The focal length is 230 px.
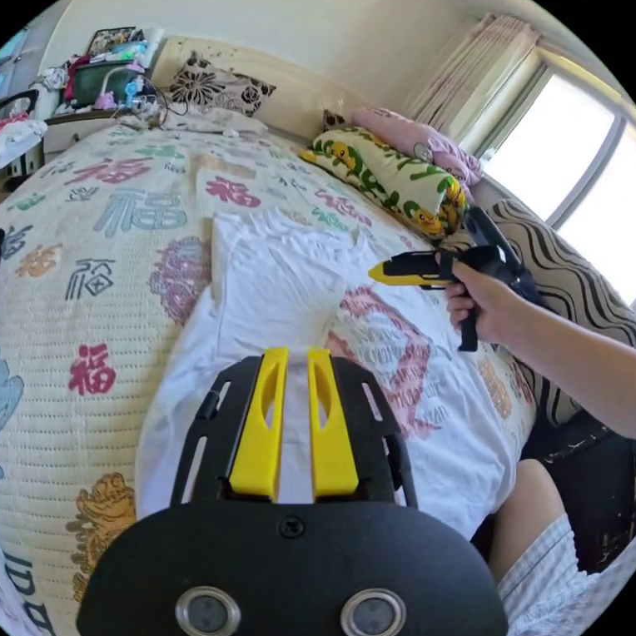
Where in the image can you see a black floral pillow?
(216, 87)

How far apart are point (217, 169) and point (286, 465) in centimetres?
71.6

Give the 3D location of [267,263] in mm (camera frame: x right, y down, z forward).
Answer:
(-80, -89, 370)

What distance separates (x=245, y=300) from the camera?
0.968ft

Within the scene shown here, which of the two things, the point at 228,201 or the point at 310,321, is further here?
the point at 228,201

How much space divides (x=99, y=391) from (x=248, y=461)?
0.644ft

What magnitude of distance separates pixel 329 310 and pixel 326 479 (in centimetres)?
31.3

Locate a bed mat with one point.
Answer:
[104, 211]

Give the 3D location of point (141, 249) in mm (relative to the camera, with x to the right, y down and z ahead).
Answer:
(-243, -104, 264)

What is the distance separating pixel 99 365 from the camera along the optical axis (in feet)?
0.51

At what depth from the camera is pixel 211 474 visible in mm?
55

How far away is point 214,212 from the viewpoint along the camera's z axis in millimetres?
404

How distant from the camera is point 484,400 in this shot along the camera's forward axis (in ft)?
1.44

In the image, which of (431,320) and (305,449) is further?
(431,320)

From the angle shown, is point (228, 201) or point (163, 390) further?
point (228, 201)

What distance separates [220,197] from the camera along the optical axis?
449 mm

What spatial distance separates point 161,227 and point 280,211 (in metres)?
0.29

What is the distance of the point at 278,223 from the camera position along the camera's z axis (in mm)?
482

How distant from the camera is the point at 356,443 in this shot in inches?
2.73

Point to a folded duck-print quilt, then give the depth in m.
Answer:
[386,173], 1.132 m
